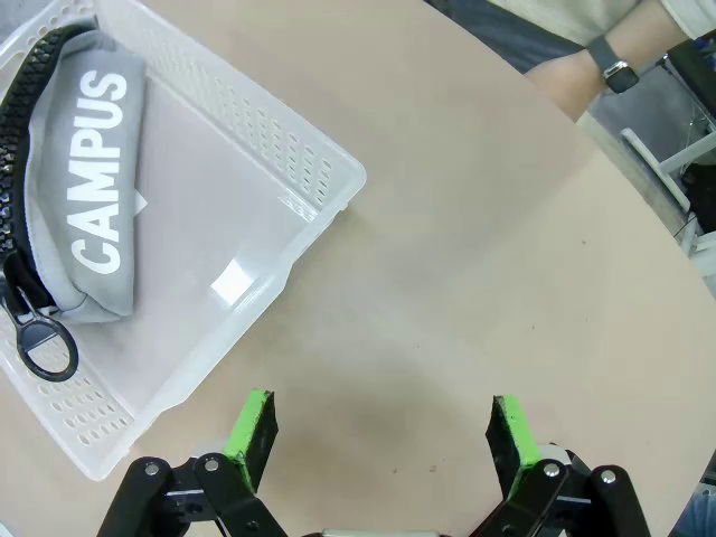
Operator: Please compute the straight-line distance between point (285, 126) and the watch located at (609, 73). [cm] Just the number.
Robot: 34.8
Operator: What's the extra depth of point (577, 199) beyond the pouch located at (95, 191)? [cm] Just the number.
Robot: 7.0
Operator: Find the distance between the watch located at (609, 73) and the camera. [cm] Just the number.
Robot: 32.6
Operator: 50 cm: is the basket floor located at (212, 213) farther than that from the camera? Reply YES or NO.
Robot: NO.
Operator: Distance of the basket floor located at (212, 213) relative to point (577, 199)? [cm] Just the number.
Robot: 28.6
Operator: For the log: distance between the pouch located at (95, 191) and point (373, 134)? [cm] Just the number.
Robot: 20.2
